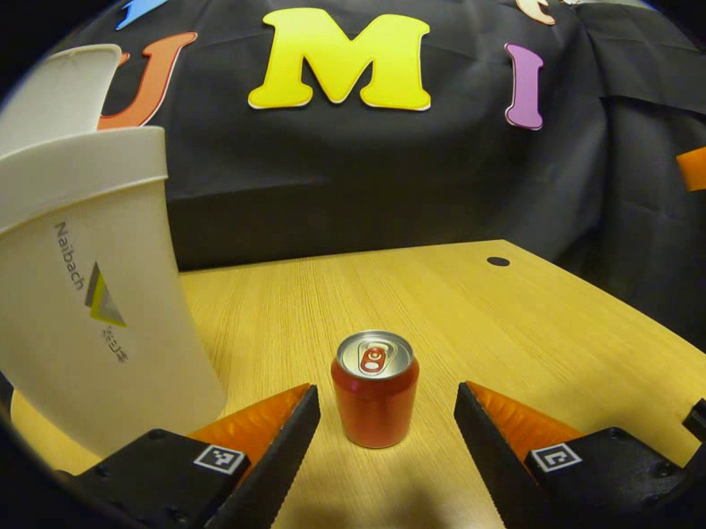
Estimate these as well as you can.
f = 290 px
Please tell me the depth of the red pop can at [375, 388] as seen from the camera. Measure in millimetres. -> 154
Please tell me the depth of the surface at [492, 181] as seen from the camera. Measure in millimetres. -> 589
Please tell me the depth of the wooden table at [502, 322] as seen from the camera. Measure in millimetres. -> 351
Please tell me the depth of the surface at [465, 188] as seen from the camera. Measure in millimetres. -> 582
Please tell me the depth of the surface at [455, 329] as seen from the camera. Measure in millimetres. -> 345
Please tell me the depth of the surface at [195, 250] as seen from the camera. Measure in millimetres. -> 512
